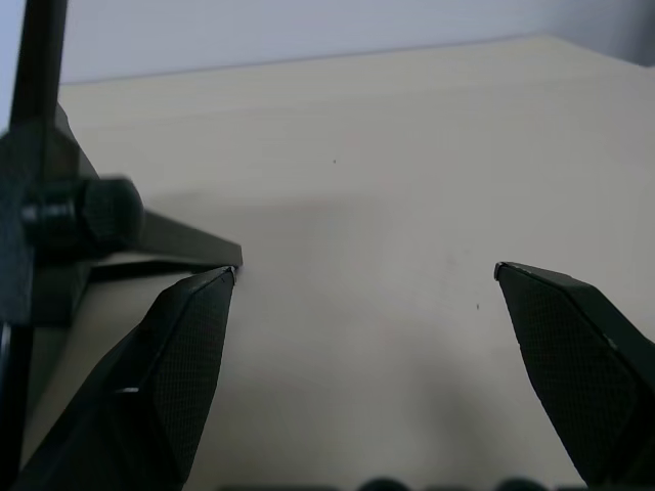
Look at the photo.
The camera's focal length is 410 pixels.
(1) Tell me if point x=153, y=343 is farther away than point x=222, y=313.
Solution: Nope.
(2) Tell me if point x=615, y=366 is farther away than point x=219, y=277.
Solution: Nope.
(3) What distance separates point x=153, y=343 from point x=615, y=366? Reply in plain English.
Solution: 7.4 centimeters
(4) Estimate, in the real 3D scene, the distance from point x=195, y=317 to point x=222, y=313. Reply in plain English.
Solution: 1.8 centimeters or so.
